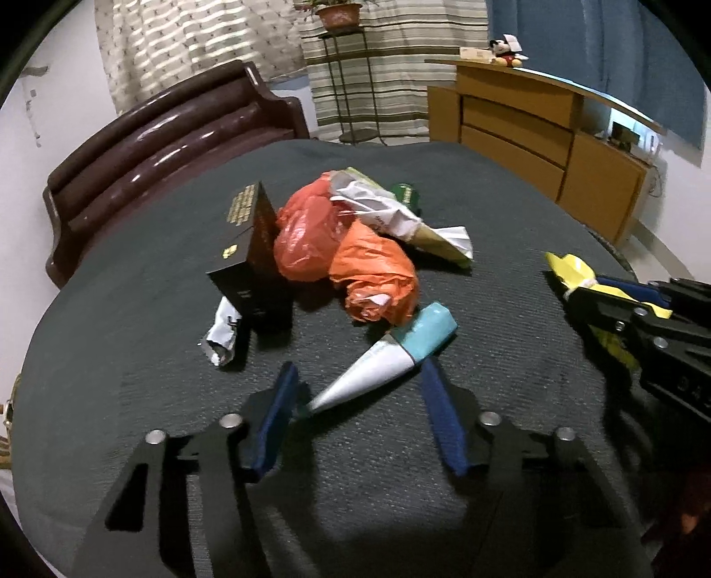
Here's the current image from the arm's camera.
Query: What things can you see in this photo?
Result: There are crumpled wrappers and plastic bags, a black box, robot grippers, a dark table, a sofa, a wooden desk, curtains and a potted plant.
Query: Estimate the depth separation of the dark red sofa @ (156,147) relative to pixel (459,182).
Result: The dark red sofa @ (156,147) sits deeper in the scene than pixel (459,182), by 103 centimeters.
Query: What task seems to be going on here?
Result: The grippers seem to be picking up pieces of litter from the table.
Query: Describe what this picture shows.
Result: Gripper jaws reach over a dark table towards a small pile of wrappers, bags and a black box, with a dark red sofa and a wooden desk in the background.
